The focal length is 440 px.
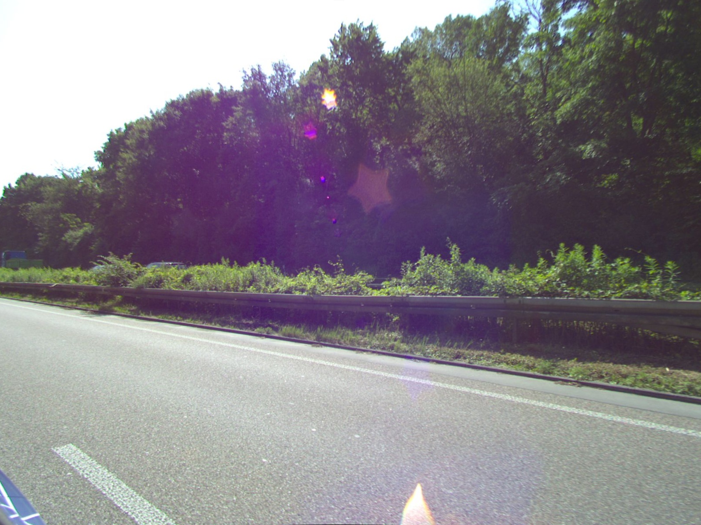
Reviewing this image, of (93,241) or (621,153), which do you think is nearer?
(621,153)

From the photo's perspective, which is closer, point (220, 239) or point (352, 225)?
point (352, 225)

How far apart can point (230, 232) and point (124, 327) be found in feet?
92.0

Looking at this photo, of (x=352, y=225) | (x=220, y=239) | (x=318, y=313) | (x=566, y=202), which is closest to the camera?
(x=318, y=313)

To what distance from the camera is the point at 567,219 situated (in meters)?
21.5

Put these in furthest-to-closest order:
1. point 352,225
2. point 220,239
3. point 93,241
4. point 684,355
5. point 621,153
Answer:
point 93,241 > point 220,239 > point 352,225 > point 621,153 > point 684,355

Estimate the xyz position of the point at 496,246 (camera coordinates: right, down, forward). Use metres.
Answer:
(7.94, -0.83, 24.05)

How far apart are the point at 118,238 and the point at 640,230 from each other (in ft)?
179

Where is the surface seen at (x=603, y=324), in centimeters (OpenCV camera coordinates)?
(376, 90, 659)

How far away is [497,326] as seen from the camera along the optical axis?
7.25 m

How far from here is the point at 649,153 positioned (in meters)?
21.8

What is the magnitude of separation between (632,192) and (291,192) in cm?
2374

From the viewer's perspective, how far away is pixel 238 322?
10.4 metres

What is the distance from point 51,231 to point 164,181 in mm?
42218

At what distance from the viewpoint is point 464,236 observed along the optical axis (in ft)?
81.1

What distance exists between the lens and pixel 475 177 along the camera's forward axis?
24452 millimetres

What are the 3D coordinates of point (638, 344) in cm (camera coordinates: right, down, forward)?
(395, 110, 610)

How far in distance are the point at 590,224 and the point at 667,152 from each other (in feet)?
15.9

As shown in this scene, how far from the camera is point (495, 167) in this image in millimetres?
25760

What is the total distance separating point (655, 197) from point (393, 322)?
18568 millimetres

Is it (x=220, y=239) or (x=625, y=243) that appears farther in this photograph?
(x=220, y=239)

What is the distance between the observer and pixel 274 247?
3590cm

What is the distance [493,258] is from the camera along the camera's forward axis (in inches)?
952
